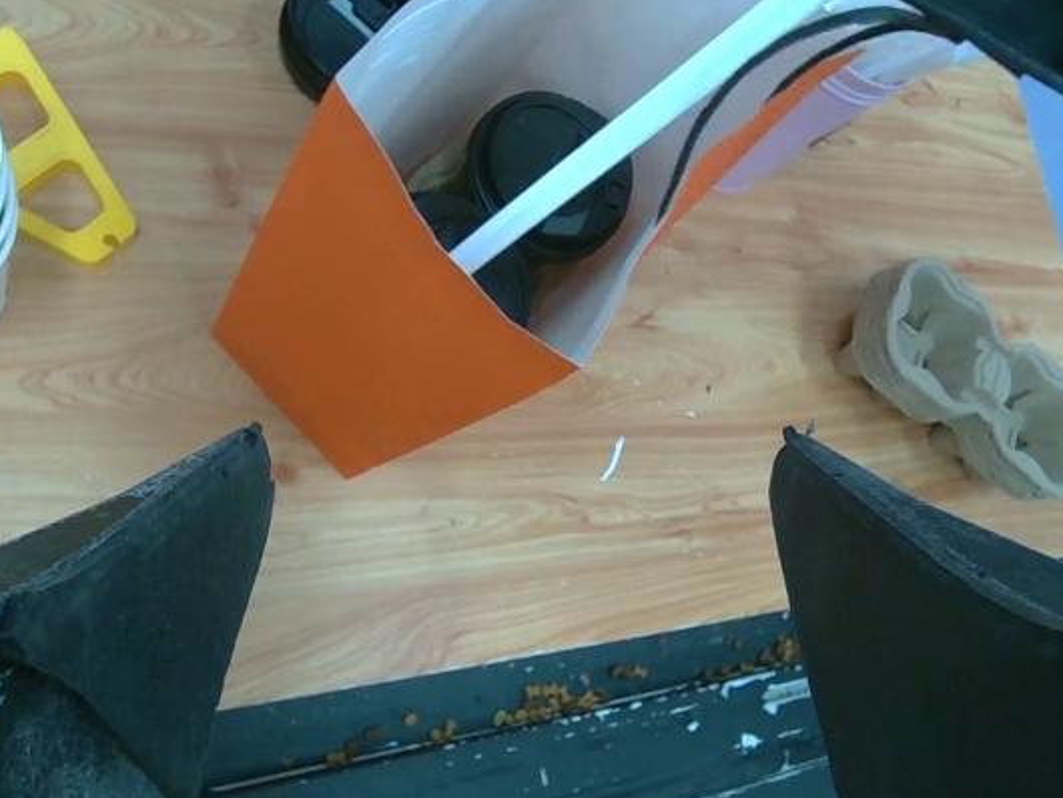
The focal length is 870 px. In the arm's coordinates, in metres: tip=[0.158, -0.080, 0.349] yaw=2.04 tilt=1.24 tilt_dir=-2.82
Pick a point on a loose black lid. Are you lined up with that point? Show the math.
Loose black lid: at (333, 21)
Going straight down, the gripper lands at: (246, 569)
Gap right in the picture ≈ 0.011 m
Gap up in the picture ≈ 0.317 m
Picture right, in the arm's axes = (cos(yaw), sin(yaw)) = (cos(2.04), sin(2.04)) = (-0.452, 0.892)
Picture up, in the arm's axes = (-sin(yaw), cos(yaw)) = (-0.892, -0.452)
Move = gap right * picture right + gap up * picture up = 0.011 * (-0.452, 0.892) + 0.317 * (-0.892, -0.452) = (-0.288, -0.133) m
Target = tip + move = (0.158, -0.080) + (-0.288, -0.133) = (-0.130, -0.213) m
Distance to move = sqrt((-0.288)^2 + (-0.133)^2) = 0.317 m
Lined up (within 0.02 m)? 0.317 >= 0.02, so no
